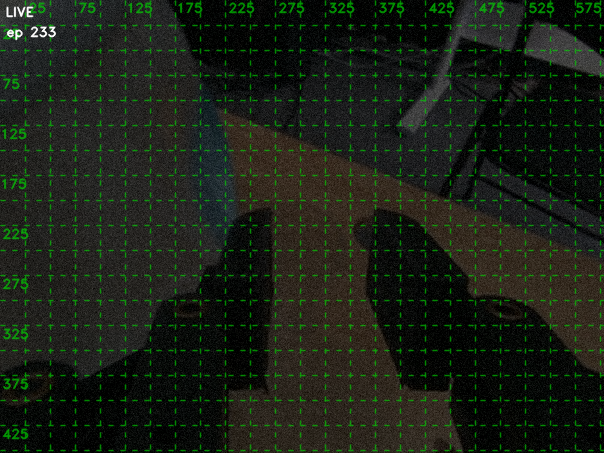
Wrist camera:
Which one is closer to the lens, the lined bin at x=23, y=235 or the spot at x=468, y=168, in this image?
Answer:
The lined bin at x=23, y=235
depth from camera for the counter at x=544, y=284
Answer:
14.8 in
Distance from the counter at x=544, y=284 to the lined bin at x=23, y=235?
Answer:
15.9 in
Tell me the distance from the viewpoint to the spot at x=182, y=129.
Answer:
6.5 in
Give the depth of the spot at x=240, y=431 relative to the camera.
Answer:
10.5 in
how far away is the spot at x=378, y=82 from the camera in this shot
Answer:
71.8 in
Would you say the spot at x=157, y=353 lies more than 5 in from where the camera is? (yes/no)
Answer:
No
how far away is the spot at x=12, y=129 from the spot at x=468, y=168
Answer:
56.4 in
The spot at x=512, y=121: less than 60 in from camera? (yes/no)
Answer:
Yes
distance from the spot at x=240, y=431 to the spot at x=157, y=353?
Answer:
9.4 in
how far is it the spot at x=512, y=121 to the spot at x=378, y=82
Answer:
41.0 in
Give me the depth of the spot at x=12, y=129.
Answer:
3.3 in
